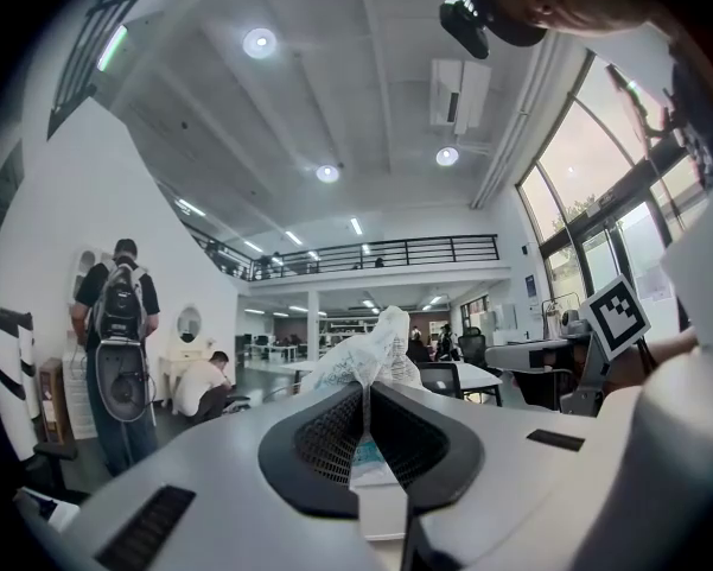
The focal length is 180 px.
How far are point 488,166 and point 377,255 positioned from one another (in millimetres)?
3997

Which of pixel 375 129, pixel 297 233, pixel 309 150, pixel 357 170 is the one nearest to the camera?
pixel 375 129

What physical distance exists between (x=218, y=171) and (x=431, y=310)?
9.291 meters

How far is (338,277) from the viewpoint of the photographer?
15.294 ft

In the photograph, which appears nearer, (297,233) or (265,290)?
(265,290)

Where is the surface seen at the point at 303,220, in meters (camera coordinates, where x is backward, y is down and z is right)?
(-5.852, -2.245, -1.834)

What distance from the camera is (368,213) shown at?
17.916 ft

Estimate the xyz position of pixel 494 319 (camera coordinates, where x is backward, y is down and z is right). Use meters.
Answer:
(-4.002, 0.904, 3.685)

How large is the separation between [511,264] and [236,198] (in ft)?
28.818

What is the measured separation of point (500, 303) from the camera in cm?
420.2

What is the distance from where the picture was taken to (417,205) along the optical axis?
196.61 inches

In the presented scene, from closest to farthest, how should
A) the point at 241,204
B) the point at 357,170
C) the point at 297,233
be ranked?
the point at 357,170 → the point at 241,204 → the point at 297,233

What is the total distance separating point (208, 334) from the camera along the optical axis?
253.0 cm

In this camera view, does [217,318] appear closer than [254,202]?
Yes

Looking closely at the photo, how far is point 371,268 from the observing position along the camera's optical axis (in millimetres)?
4475

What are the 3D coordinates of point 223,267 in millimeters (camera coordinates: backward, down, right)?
(-4788, -570, -4062)

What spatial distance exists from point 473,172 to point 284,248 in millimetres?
8028

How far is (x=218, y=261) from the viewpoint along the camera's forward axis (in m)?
4.598

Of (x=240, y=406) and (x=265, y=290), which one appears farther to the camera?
(x=265, y=290)

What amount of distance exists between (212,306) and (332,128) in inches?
191.67

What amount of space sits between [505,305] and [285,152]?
7294 millimetres

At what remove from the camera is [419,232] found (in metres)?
4.871

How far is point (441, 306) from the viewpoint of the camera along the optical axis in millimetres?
7124
